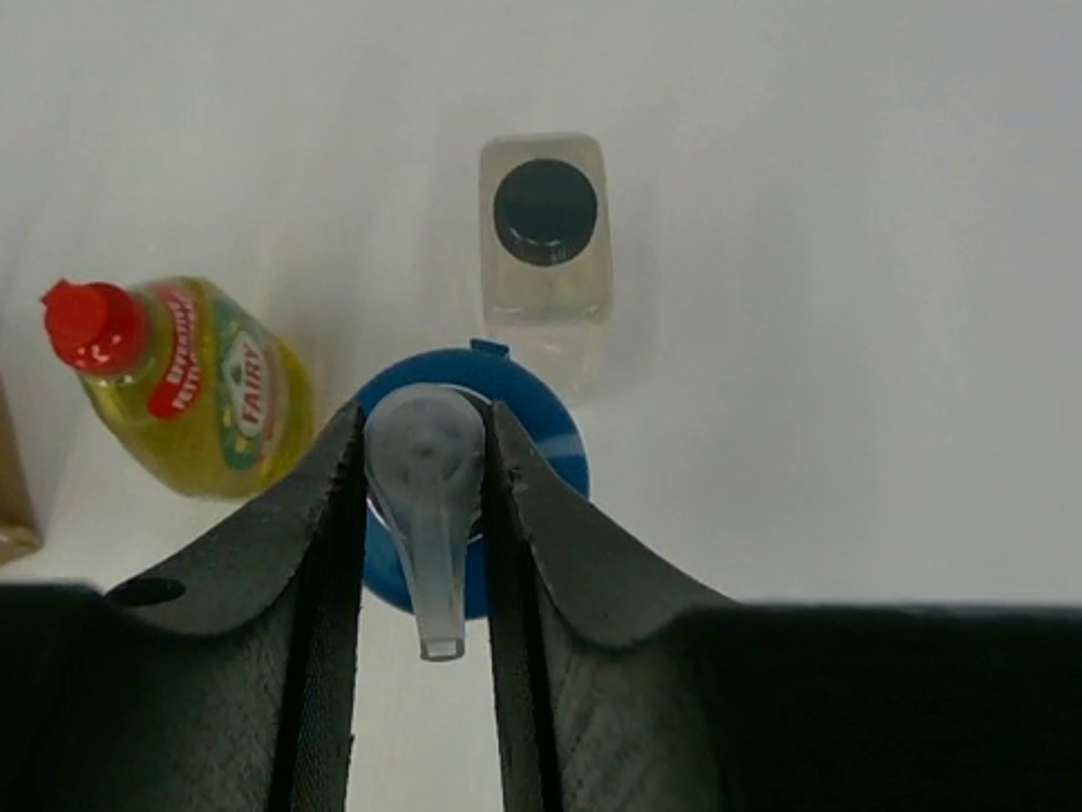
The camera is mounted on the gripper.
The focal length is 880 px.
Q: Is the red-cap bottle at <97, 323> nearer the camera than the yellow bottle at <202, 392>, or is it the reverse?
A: the red-cap bottle
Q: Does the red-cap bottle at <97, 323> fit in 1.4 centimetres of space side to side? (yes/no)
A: no
